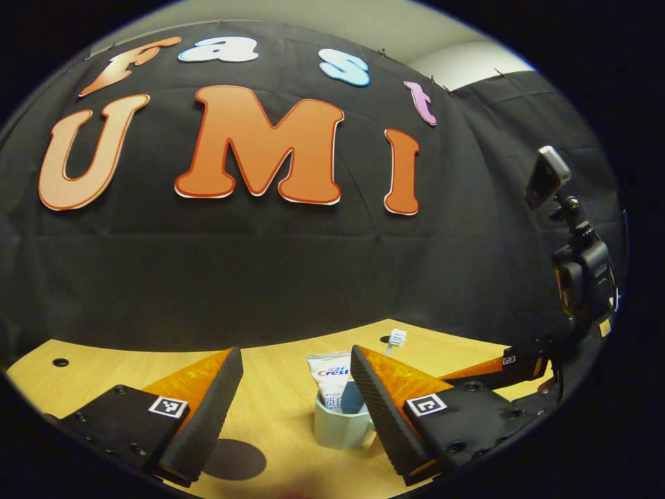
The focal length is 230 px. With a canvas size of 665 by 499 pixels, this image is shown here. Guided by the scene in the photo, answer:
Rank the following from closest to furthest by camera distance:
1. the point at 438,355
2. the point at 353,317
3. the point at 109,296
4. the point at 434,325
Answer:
1. the point at 109,296
2. the point at 438,355
3. the point at 353,317
4. the point at 434,325

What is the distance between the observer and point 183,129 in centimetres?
32.3

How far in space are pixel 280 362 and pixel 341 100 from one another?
804 millimetres

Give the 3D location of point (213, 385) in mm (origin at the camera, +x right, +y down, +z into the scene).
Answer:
(-55, 77, 77)

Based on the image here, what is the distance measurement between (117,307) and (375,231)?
69.5 centimetres

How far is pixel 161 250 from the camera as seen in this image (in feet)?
1.127

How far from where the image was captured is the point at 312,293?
0.539 metres

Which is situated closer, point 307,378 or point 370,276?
point 307,378

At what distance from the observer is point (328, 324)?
579 mm

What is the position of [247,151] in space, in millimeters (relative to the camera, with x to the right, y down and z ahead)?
(-170, -239, 402)

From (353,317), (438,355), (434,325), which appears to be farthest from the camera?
(434,325)

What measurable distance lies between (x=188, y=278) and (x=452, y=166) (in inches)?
41.08

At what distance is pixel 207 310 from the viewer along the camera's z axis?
0.409m

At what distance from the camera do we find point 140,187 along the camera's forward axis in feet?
0.977

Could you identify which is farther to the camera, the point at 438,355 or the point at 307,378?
the point at 438,355

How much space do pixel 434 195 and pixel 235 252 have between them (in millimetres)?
723

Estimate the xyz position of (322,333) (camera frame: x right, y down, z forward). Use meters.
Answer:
(-0.021, 0.262, 0.574)

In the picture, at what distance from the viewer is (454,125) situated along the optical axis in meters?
0.823

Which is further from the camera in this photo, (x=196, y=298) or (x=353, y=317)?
(x=353, y=317)

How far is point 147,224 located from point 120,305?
0.722ft

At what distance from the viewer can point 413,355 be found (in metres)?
0.463

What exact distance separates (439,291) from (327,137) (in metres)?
0.719

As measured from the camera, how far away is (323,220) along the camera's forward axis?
1.737 feet
